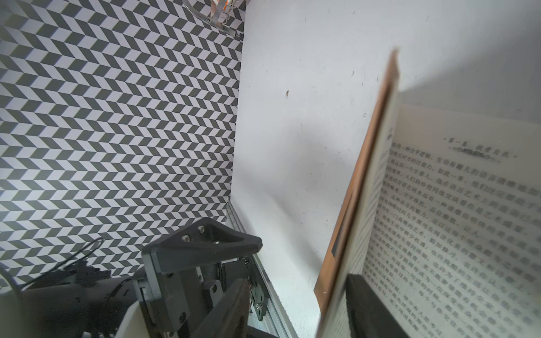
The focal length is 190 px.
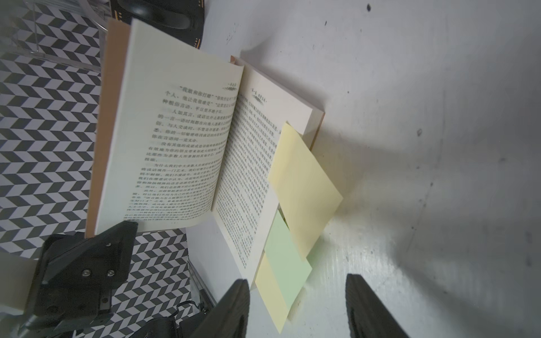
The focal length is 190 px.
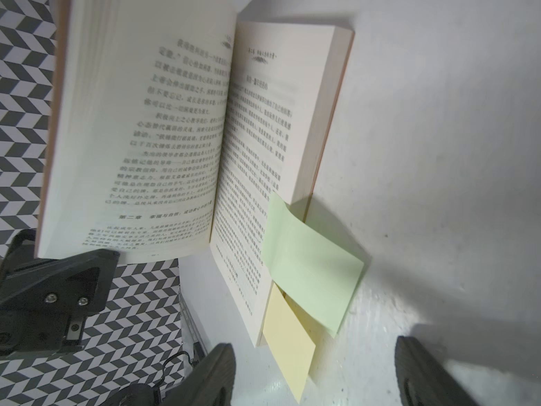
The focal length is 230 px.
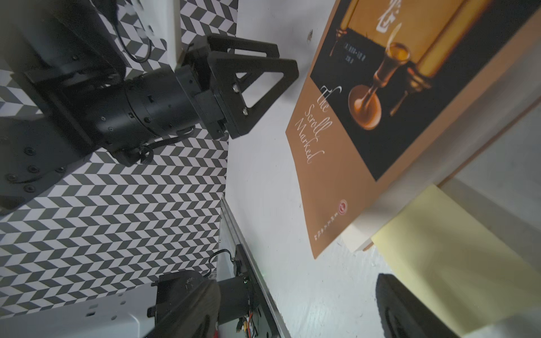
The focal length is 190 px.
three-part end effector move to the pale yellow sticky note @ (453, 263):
Right: 8.7 cm, up: 0.8 cm and forward: 0.5 cm.
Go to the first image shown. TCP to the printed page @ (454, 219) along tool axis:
3.3 cm.
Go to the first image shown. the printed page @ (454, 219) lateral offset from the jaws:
Right: 10.9 cm.
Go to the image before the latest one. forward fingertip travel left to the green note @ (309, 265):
4.5 cm.
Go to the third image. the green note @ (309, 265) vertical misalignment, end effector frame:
Up: 0.3 cm.
